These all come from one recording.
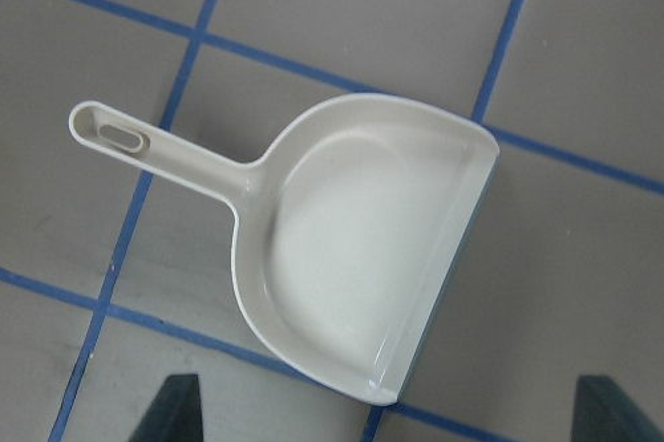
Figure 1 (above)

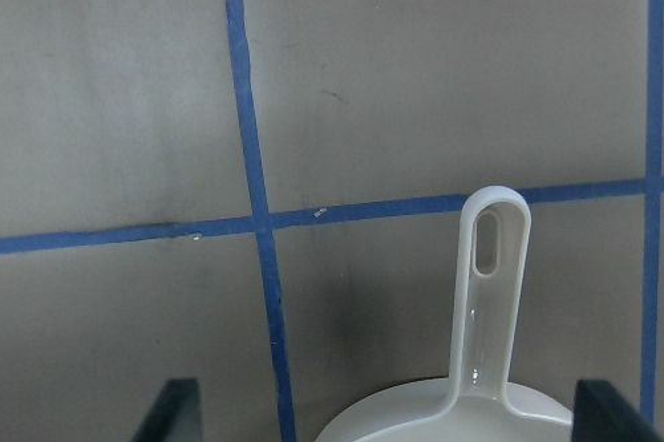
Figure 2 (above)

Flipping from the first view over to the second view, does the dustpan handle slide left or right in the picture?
right
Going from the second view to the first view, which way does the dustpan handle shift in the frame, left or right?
left
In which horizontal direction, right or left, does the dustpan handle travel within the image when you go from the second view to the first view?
left
